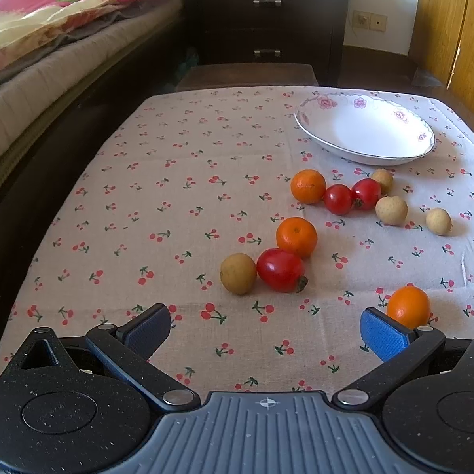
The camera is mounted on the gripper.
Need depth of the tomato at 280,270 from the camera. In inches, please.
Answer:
8.4 inches
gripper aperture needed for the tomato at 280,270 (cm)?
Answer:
3.4 centimetres
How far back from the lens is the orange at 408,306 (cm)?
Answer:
18.7 centimetres
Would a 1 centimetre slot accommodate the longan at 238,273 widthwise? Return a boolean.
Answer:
false
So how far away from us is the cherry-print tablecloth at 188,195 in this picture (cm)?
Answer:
29.7 centimetres
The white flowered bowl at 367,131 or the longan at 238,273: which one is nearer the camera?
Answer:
the longan
